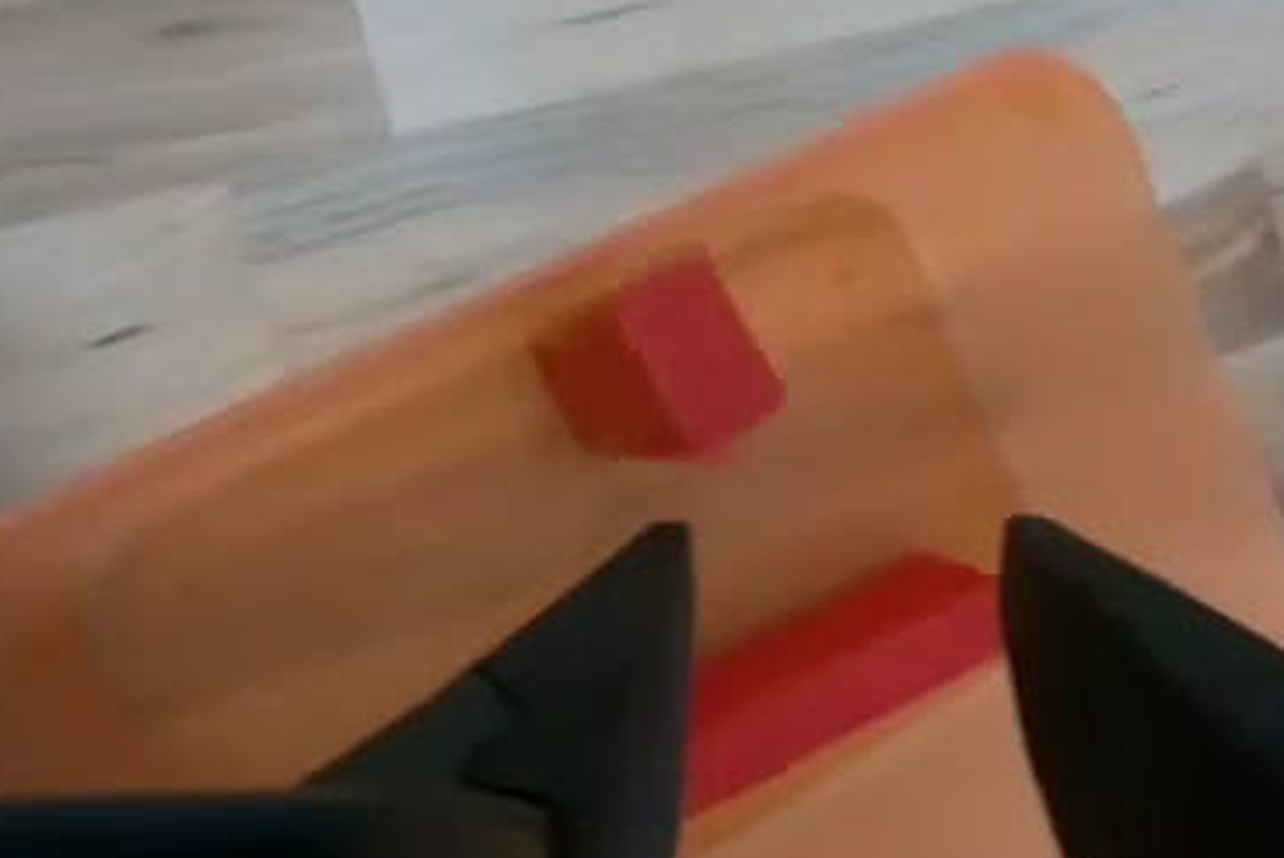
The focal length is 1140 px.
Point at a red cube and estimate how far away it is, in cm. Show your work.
Location: (659, 362)
Edges: (612, 294), (706, 458)
Size in pixels = √((706 - 612)² + (458 - 294)²) = 189 px
True size ≈ 3.0 cm
Depth = focal length · true size / size in pixels = 1140 · 3.0 / 189 = 18.1 cm
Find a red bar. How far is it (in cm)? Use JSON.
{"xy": [816, 677], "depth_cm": 20.1}
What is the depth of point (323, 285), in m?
0.199
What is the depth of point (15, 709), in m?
0.183
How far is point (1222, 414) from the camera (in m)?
0.258
